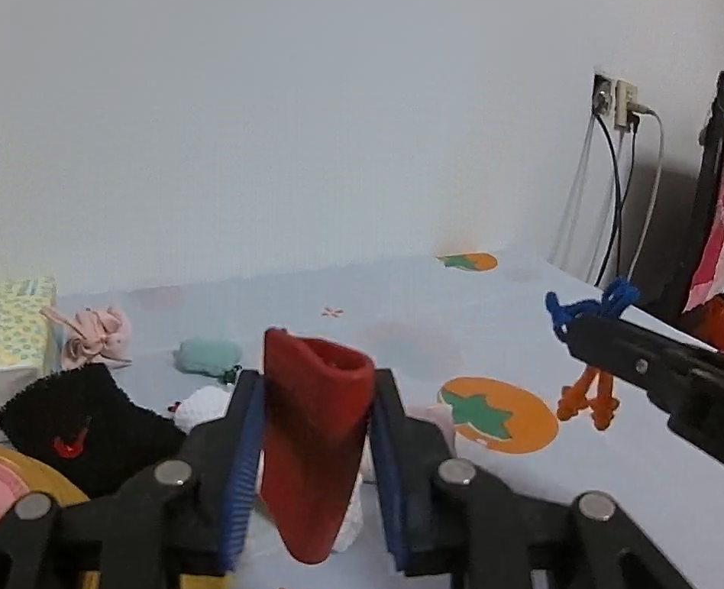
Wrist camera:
When you look at this picture and think about how far things are from the camera, which would you say is nearer, the white cloth at 206,404 or the surface at 148,40? Answer in JSON.
=> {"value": "white cloth at 206,404"}
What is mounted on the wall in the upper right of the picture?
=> It is an electrical outlet with plugs and cables in it.
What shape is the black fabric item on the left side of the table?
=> Like a small sock or boot
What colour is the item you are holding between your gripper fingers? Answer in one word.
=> Red
